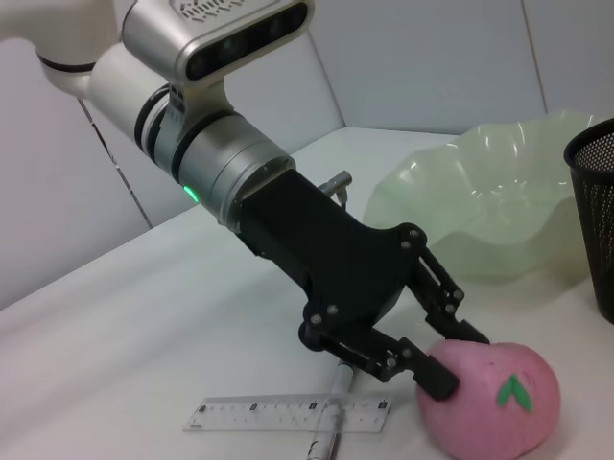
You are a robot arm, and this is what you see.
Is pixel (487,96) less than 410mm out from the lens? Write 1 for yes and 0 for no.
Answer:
0
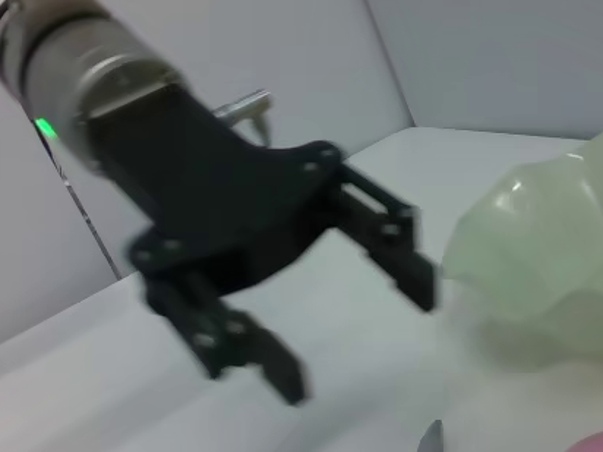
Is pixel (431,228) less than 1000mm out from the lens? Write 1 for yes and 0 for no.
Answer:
1
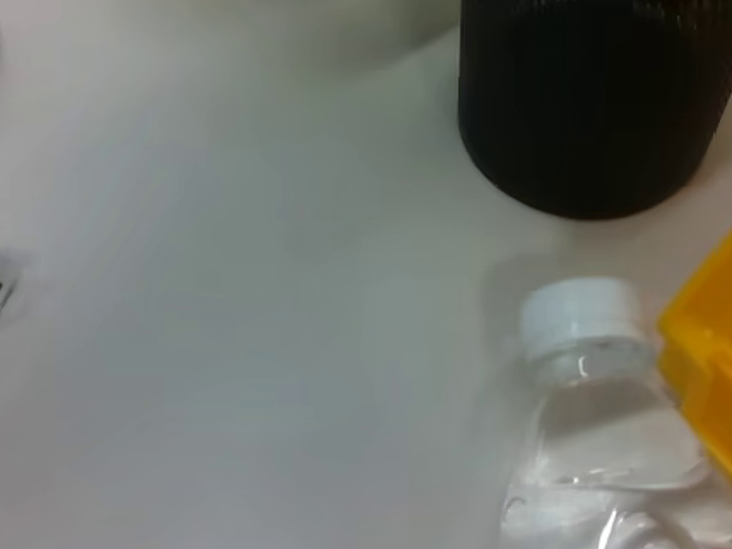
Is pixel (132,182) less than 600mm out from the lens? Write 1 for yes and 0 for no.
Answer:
1
